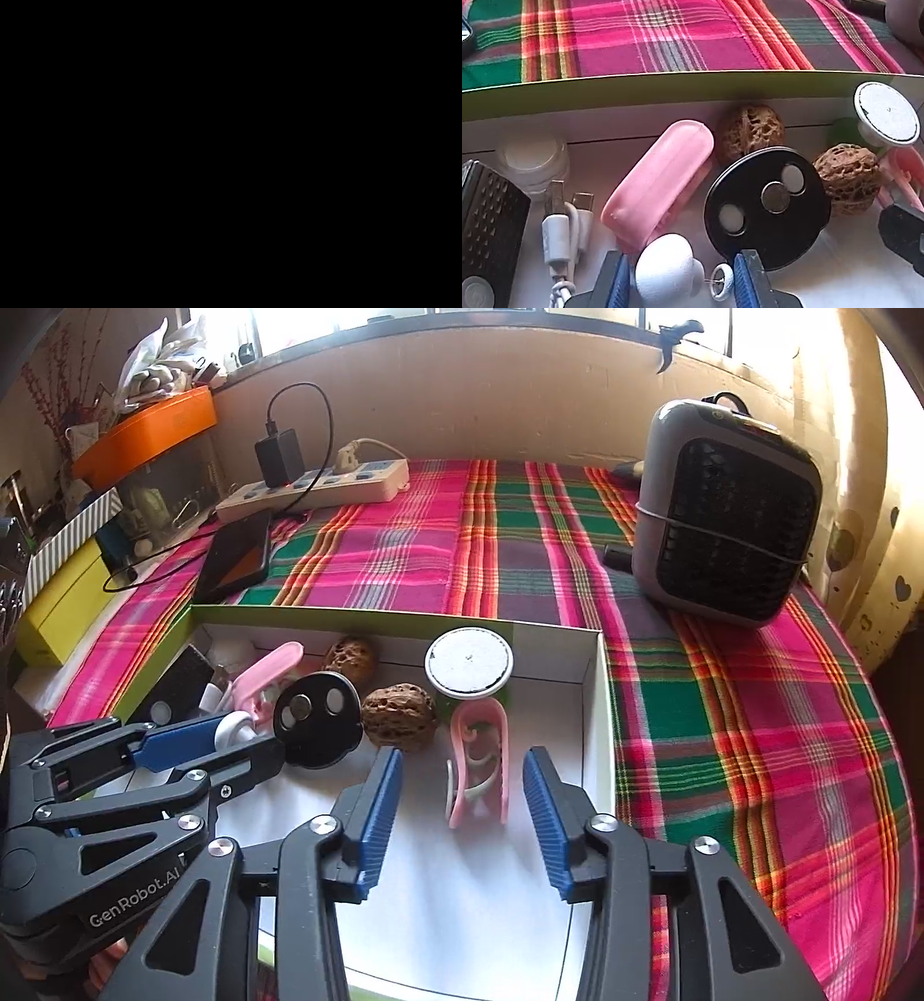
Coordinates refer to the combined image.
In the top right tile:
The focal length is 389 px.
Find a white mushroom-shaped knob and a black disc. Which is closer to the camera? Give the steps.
White mushroom-shaped knob: pixel (666, 282), depth ~ 10.7 cm
Black disc: pixel (766, 214), depth ~ 12.9 cm
Depths: 10.7 < 12.9
Closer to the camera: white mushroom-shaped knob
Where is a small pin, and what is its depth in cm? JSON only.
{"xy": [720, 281], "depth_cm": 12.5}
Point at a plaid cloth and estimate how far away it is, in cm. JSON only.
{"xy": [656, 0], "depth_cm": 22.6}
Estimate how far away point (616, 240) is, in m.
0.135
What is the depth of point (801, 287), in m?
0.132
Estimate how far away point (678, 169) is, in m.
0.127
